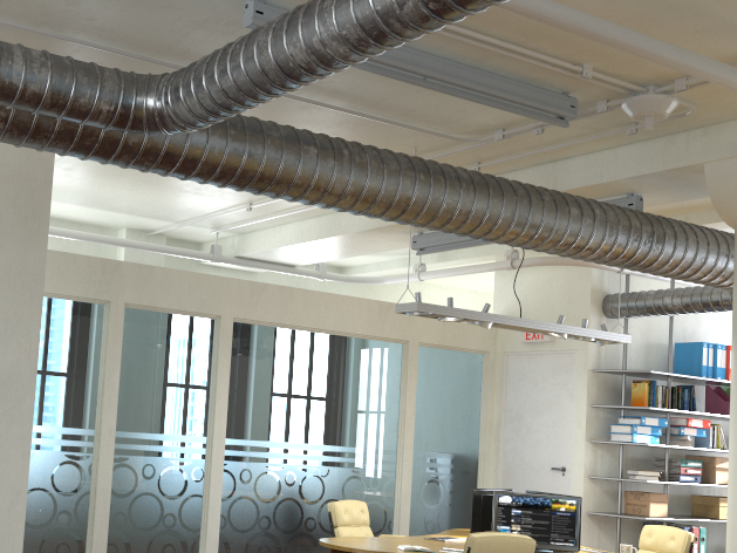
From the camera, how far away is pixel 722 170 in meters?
9.21

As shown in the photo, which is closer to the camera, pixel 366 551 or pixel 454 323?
pixel 366 551

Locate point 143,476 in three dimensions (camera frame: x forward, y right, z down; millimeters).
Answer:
(11517, -2528, 2271)

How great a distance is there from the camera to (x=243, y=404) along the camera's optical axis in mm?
12472

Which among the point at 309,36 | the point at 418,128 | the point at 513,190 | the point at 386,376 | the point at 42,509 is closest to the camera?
the point at 309,36

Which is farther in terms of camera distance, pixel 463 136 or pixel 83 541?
pixel 83 541

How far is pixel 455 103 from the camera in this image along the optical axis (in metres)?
8.83

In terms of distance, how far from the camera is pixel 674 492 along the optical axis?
584 inches

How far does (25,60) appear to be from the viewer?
545 centimetres

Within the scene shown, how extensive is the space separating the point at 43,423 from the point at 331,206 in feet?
16.3

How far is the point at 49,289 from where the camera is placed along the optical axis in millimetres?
10903

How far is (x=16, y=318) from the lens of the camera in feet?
29.8

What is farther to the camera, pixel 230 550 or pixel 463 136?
pixel 230 550

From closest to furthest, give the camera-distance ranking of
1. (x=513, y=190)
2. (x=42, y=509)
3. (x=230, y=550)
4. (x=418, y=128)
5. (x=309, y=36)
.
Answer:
(x=309, y=36)
(x=513, y=190)
(x=418, y=128)
(x=42, y=509)
(x=230, y=550)

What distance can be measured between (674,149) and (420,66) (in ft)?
9.77

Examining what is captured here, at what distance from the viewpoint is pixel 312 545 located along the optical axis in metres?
12.9

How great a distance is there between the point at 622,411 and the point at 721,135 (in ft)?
18.2

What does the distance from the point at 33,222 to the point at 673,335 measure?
8.63 meters

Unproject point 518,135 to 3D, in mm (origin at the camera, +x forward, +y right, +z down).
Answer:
(9484, 1245, -1204)

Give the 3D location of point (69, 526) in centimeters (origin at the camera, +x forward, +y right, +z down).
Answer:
(1088, -322, 273)

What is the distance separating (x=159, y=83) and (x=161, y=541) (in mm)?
7134

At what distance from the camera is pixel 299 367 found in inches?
514

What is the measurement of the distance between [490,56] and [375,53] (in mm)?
3171
